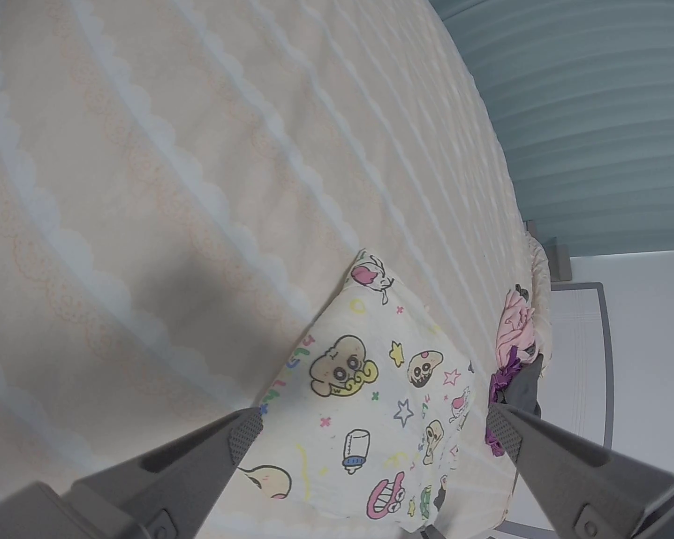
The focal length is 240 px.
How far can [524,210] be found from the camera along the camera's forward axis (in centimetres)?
134.9

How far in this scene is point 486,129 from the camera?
2.356ft

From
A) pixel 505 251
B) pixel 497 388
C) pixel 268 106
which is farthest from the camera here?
pixel 505 251

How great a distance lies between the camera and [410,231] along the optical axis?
279 mm

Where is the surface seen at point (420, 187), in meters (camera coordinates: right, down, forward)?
(0.110, -0.113, 0.310)

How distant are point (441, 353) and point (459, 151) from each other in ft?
1.455

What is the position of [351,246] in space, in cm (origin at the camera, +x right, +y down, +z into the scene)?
(1.2, -2.1, 21.4)

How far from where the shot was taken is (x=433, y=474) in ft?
0.665

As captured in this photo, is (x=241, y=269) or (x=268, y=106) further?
(x=268, y=106)

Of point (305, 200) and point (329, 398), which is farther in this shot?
point (305, 200)

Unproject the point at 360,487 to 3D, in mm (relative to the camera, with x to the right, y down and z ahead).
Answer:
(11, 151, 130)

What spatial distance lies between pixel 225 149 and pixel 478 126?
80.6 centimetres

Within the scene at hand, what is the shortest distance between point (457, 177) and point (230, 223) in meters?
0.427

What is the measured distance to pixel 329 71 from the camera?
0.722 ft

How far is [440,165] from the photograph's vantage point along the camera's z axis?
1.211ft

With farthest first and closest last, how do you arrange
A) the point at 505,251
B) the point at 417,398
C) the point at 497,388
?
the point at 505,251 → the point at 497,388 → the point at 417,398

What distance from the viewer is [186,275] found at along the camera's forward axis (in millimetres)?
128

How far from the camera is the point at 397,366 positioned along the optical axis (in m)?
0.181

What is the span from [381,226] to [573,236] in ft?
6.220

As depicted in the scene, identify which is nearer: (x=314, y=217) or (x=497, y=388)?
(x=314, y=217)

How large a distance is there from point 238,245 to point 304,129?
0.378 ft

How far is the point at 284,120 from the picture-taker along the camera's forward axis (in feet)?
0.590

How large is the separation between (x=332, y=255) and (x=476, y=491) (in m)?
0.687
